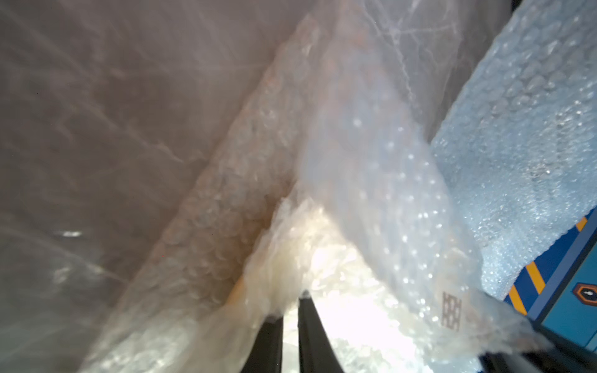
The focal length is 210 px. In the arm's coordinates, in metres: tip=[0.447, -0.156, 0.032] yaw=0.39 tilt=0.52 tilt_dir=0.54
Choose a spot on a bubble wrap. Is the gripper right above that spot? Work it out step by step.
Bubble wrap: pixel (519, 183)
Going straight down, the gripper lands at: (278, 278)
Gap right in the image ≈ 0.215 m
Gap up in the image ≈ 0.014 m
Image right, in the arm's axes = (cos(yaw), sin(yaw)) = (cos(0.39), sin(0.39)) = (0.925, 0.380)
Image up, in the arm's axes = (-sin(yaw), cos(yaw)) = (-0.380, 0.925)
Move = gap right * image right + gap up * image up = 0.215 * (0.925, 0.380) + 0.014 * (-0.380, 0.925) = (0.194, 0.095) m
Goal = tip + move = (0.447, -0.156) + (0.194, 0.095) = (0.641, -0.061) m
Length of the move = sqrt(0.194^2 + 0.095^2) = 0.216 m
Lined up (within 0.02 m)? 0.216 >= 0.02, so no
